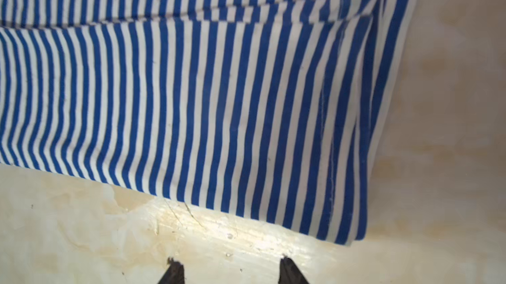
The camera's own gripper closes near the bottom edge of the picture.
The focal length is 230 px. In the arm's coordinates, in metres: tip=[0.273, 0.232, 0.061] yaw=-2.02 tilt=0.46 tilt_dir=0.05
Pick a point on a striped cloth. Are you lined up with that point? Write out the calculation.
Striped cloth: at (187, 76)
Where the gripper would land: (247, 224)
Gap right in the image ~ -0.036 m
Gap up in the image ~ 0.086 m
Image right, in the arm's axes = (cos(yaw), sin(yaw)) = (cos(-2.02), sin(-2.02)) = (-0.434, -0.901)
Image up, in the arm's axes = (-sin(yaw), cos(yaw)) = (0.901, -0.434)
Move = gap right * image right + gap up * image up = -0.036 * (-0.434, -0.901) + 0.086 * (0.901, -0.434) = (0.093, -0.005) m
Target = tip + move = (0.273, 0.232) + (0.093, -0.005) = (0.366, 0.227) m
Length of the move = sqrt(0.093**2 + (-0.005)**2) = 0.093 m
Lined up (within 0.02 m)? 0.093 >= 0.02, so no
